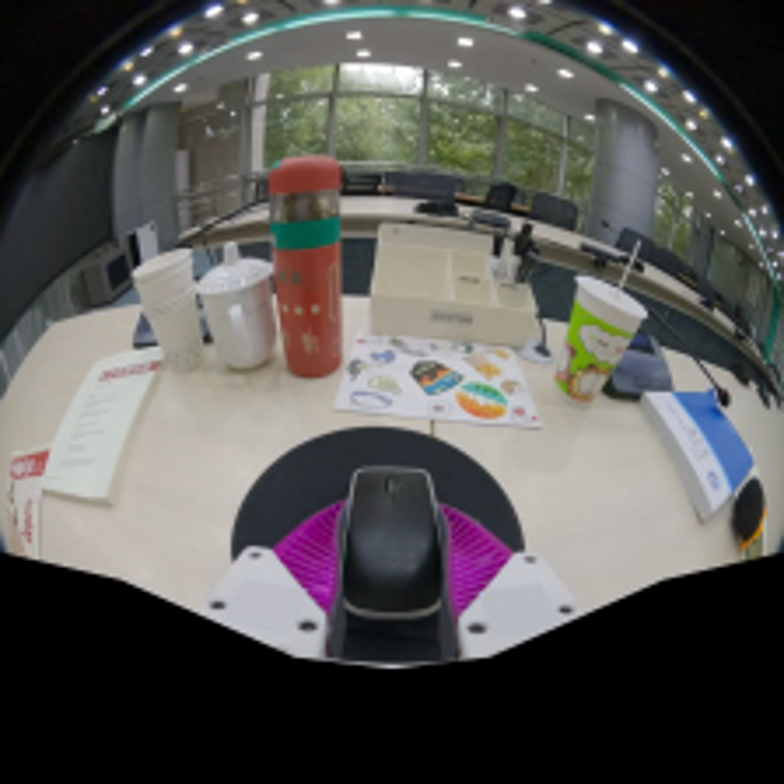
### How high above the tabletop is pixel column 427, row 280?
Approx. 6 centimetres.

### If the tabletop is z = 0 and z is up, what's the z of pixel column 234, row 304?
Approx. 9 centimetres.

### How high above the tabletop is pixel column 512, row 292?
Approx. 6 centimetres.

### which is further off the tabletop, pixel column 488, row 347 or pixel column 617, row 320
Pixel column 617, row 320.

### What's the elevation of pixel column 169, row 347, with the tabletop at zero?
Approx. 4 centimetres.

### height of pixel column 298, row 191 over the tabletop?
Approx. 19 centimetres.

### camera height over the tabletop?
Approx. 21 centimetres.

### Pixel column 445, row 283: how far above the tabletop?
Approx. 6 centimetres.

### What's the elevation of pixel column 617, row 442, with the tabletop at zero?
Approx. 0 centimetres.

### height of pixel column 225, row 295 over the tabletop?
Approx. 10 centimetres.

